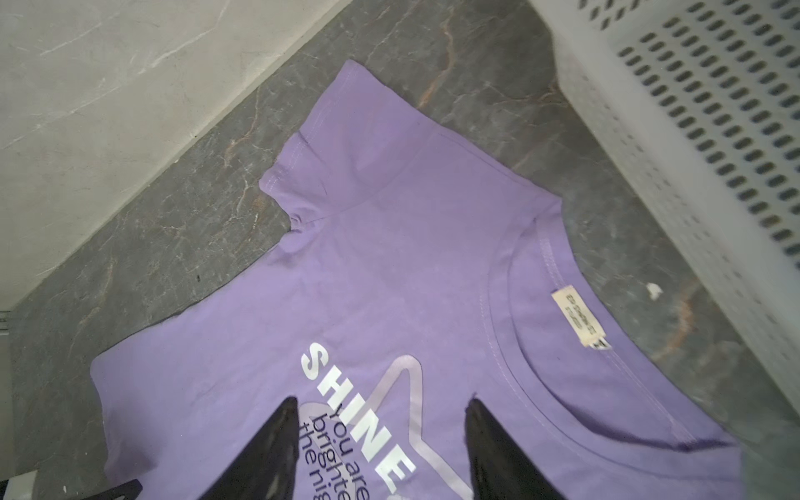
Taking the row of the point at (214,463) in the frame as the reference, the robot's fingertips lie above it.
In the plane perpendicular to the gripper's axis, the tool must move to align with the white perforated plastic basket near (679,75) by 21 cm right and 10 cm up.
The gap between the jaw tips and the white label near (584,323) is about 19 cm.
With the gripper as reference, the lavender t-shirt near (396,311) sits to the right.
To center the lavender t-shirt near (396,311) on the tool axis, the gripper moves 1 cm right and 8 cm down.
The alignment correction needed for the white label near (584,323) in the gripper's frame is 15 cm right and 5 cm down.
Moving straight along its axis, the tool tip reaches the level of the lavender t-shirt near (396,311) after 15 cm.
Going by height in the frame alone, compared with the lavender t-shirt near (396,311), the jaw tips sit lower.
